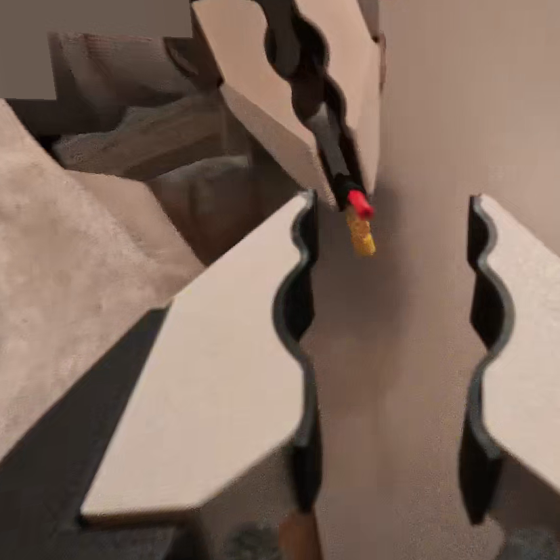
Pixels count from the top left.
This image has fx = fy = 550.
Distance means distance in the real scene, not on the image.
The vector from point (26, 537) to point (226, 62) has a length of 18 cm.
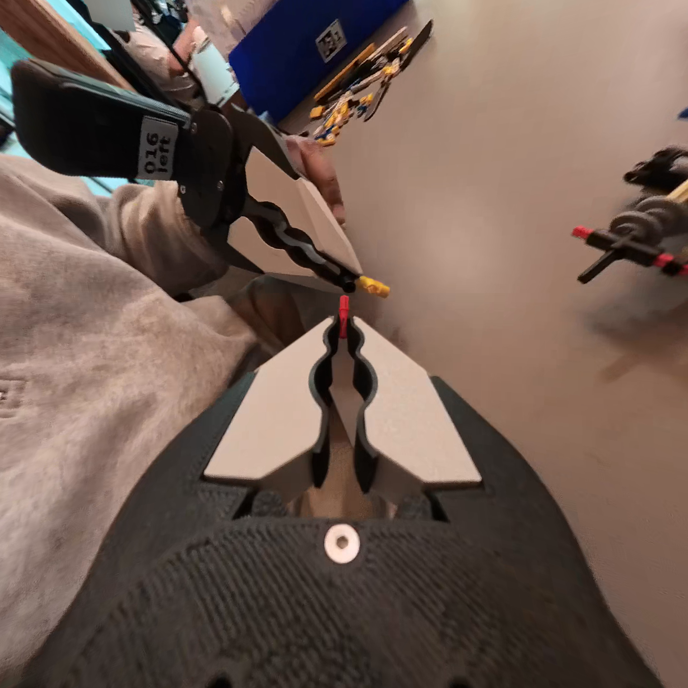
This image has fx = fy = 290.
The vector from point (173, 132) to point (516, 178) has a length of 23 cm.
